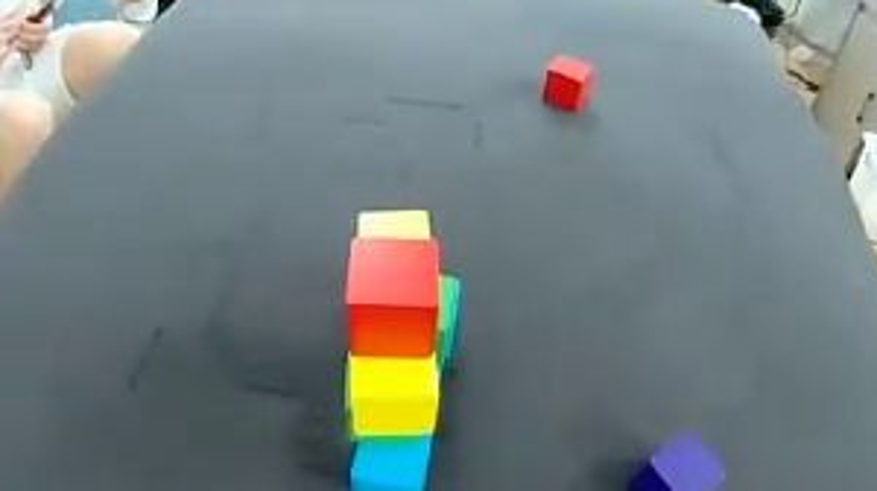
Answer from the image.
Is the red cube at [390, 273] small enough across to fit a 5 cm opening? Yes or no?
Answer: Yes.
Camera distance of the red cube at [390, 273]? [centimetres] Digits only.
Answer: 20.7
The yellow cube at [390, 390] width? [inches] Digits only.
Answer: 1.2
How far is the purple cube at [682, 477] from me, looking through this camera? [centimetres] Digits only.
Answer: 25.4
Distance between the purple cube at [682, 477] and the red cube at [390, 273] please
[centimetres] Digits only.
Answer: 16.6
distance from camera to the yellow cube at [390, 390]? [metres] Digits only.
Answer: 0.214
